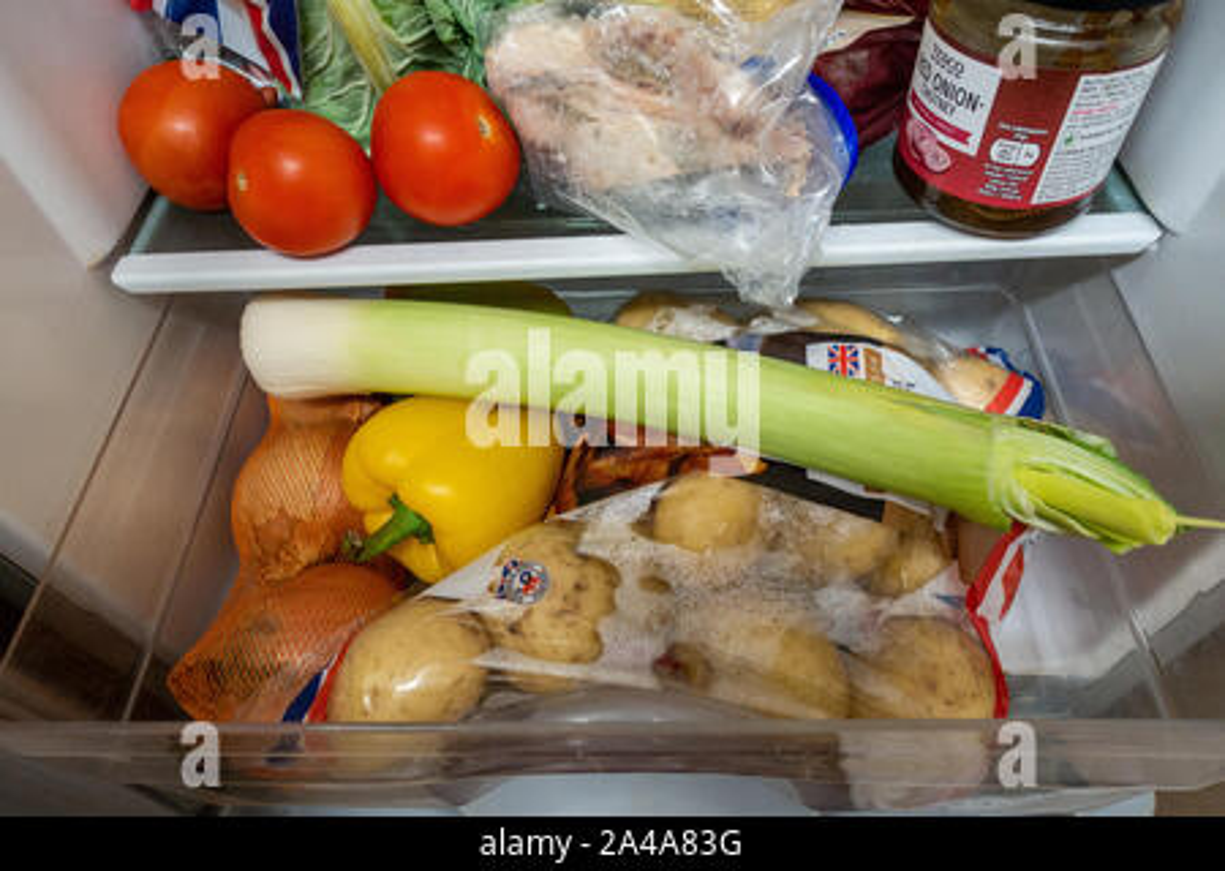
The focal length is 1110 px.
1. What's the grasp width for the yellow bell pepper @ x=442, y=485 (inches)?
The yellow bell pepper @ x=442, y=485 is approximately 2.9 in in width.
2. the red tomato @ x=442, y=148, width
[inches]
To grasp the red tomato @ x=442, y=148, the gripper must open about 2.3 in.
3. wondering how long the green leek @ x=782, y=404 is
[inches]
The longest side of the green leek @ x=782, y=404 is approximately 13.9 in.
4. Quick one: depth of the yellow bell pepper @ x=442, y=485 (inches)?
In camera coordinates, the yellow bell pepper @ x=442, y=485 has a depth of 17.7 in.
